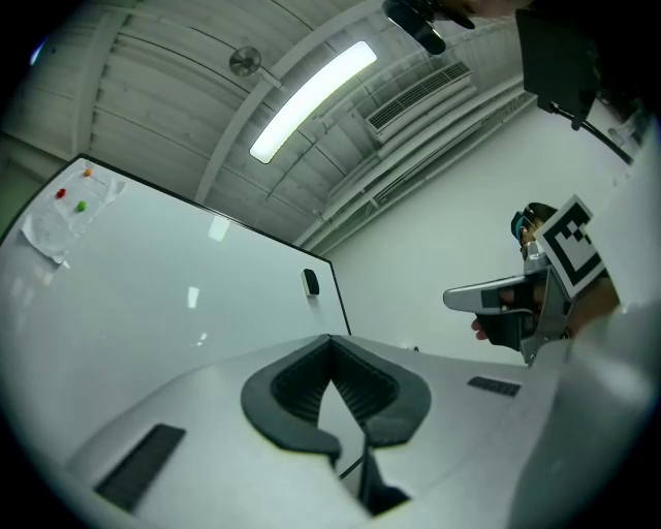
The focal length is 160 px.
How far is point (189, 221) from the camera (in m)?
0.38
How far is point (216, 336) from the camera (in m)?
0.30
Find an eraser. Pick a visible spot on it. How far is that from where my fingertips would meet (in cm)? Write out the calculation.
Where the fingertips would meet: at (341, 334), depth ~ 11.0 cm
Eraser: at (311, 283), depth ~ 62.3 cm
Forward = object depth - fingertip depth = 62.3 - 11.0 = 51.3 cm
Right of the fingertips ~ -8.5 cm
Down from the fingertips ~ 3.2 cm
Distance = sqrt(forward**2 + right**2 + down**2) = sqrt(51.3**2 + (-8.5)**2 + 3.2**2) = 52.1 cm
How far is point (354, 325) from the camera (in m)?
1.64
